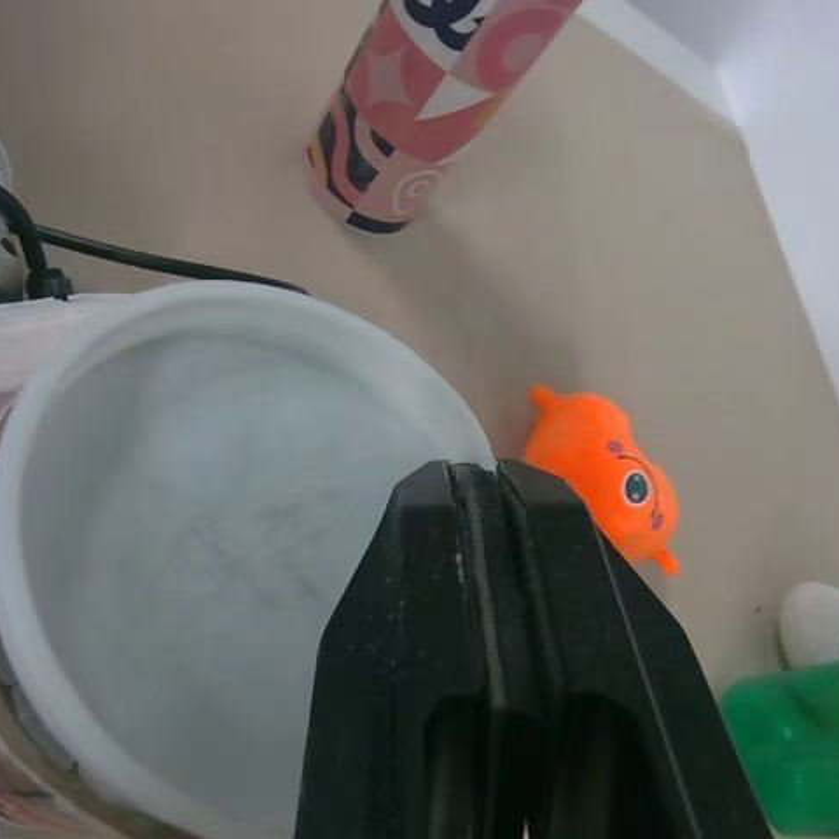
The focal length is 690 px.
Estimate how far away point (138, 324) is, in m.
0.088
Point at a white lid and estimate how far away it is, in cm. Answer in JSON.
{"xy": [198, 467], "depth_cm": 10.1}
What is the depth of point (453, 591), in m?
0.063
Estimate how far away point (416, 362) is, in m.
0.108
